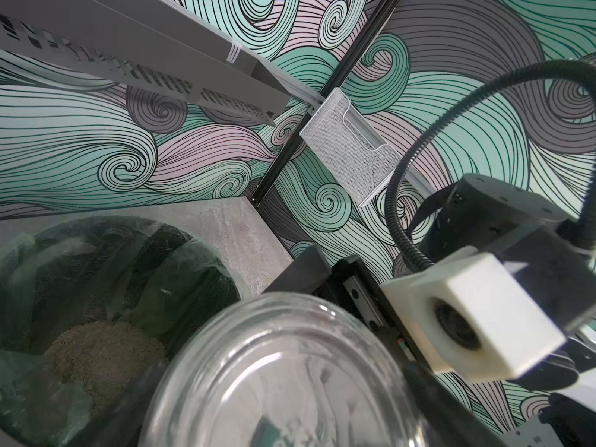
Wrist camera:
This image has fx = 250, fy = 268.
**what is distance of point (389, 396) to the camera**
2.9 inches

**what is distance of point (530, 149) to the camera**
23.0 inches

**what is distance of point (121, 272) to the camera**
10.5 inches

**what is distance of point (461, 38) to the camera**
24.2 inches

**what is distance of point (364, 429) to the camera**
2.8 inches

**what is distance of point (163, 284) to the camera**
11.5 inches

